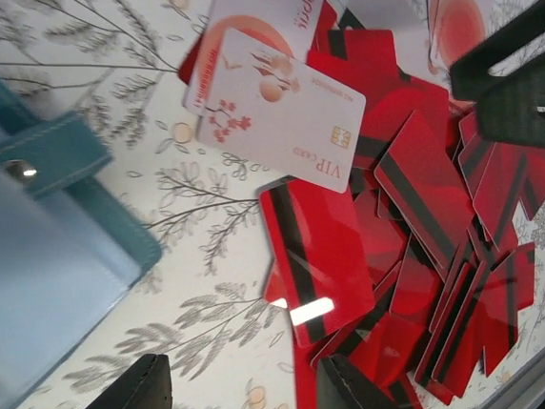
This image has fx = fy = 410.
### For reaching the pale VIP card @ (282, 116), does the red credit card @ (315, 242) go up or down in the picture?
up

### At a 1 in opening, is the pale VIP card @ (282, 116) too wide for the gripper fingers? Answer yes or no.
yes

